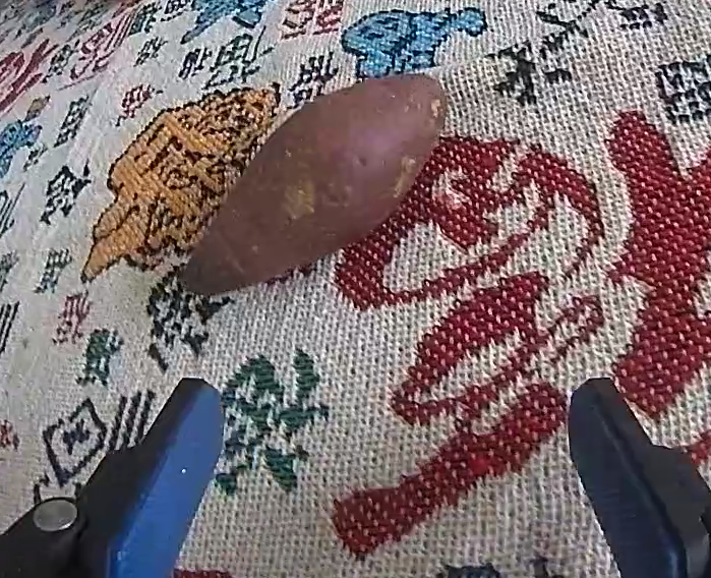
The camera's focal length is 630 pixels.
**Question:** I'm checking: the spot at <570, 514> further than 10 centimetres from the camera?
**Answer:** Yes

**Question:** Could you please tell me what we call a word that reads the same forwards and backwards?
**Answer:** A palindrome.

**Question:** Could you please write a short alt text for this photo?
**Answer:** A sweet potato lies on a woven cloth covered in colourful designs, in front of two gripper fingers.

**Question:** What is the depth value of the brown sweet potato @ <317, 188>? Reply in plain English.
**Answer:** The estimated depth of the brown sweet potato @ <317, 188> from the camera is 16.0 centimetres.

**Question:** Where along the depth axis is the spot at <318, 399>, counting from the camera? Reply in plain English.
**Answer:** The camera is separated from the spot at <318, 399> by 16.1 centimetres.

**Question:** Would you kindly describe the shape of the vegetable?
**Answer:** It is long and rounded in the middle, tapering towards its ends.

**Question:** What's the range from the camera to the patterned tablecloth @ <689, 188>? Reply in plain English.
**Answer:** From the lens, the patterned tablecloth @ <689, 188> is about 14.5 centimetres away.

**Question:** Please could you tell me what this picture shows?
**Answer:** The picture shows a reddish-brown sweet potato resting on a cream woven cloth with red, orange, blue, green and black designs, with the dark and blue fingers of a gripper at the lower edge.

